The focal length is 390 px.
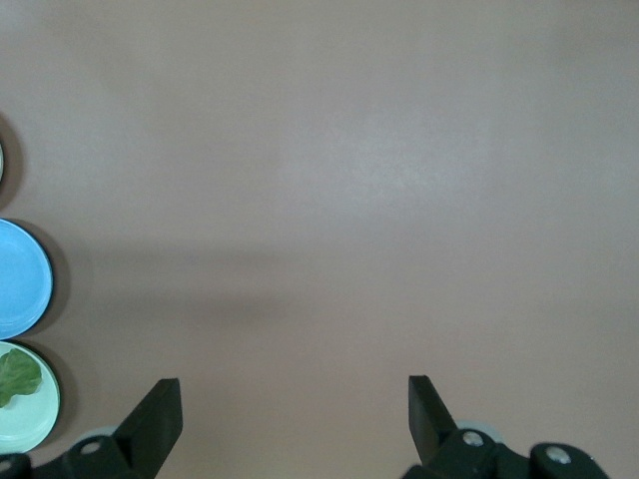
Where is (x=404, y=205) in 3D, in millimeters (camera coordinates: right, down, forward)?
(133, -58, 622)

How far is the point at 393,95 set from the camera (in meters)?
0.60

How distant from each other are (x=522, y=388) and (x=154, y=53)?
815 millimetres

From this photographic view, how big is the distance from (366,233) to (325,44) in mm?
301

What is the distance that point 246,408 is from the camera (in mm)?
654

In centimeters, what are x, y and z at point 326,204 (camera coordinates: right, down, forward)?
(0.8, -5.9, 62.1)

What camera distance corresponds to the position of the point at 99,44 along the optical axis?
0.59 m

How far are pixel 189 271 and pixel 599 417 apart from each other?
2.433ft

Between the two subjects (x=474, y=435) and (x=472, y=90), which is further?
(x=472, y=90)

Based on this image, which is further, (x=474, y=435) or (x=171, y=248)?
(x=171, y=248)

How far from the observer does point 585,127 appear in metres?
0.61

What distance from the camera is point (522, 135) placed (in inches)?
24.10

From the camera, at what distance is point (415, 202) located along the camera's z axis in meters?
0.62

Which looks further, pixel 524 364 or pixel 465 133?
pixel 524 364

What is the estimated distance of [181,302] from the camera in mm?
635

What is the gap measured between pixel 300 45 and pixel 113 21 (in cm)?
29.0

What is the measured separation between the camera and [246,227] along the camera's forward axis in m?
0.62
